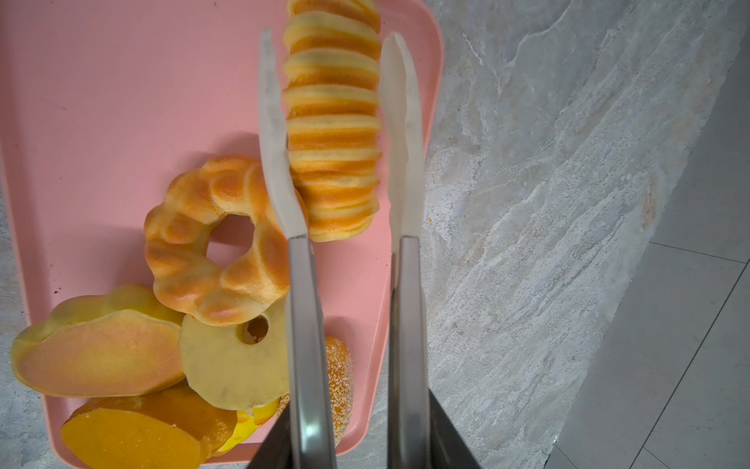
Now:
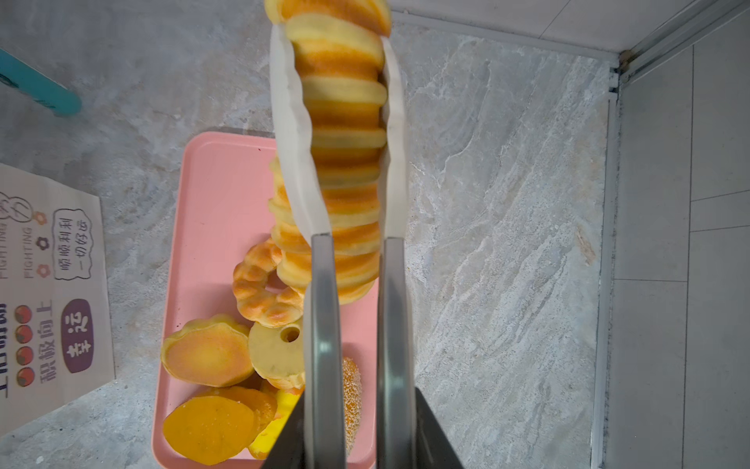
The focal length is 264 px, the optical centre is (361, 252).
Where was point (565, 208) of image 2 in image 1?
[649, 151]
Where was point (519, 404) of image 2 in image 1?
[520, 375]
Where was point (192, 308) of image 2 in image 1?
[76, 265]
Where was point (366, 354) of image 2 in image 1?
[361, 329]
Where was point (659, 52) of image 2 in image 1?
out of view
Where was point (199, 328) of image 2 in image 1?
[79, 323]
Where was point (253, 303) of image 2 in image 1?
[177, 289]
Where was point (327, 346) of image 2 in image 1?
moved
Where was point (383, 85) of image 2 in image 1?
moved
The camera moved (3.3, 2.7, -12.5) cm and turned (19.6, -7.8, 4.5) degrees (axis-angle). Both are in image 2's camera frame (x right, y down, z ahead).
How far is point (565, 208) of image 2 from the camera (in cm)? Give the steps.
Same point in image 1: (649, 151)
Lens distortion: small
With the camera's turn undone = (649, 151) rotated by (-19.6, 7.8, -4.5) degrees = (702, 213)
Shift in x = 702 - 565 = 137 px
Pixels from centre = 702 - 361 = 341 px
Depth = (focal length × move right - pixels from centre × move ahead) / shift = (264 × 3.3 - 341 × (-12.5)) / 137 = (871.2 - (-4262.5)) / 137 = 5133.7 / 137 = 37.5 cm
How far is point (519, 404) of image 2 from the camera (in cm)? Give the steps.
Same point in image 1: (520, 375)
Lens distortion: small, but non-square pixels can throw off triangulation
Depth ≈ 35.4 cm
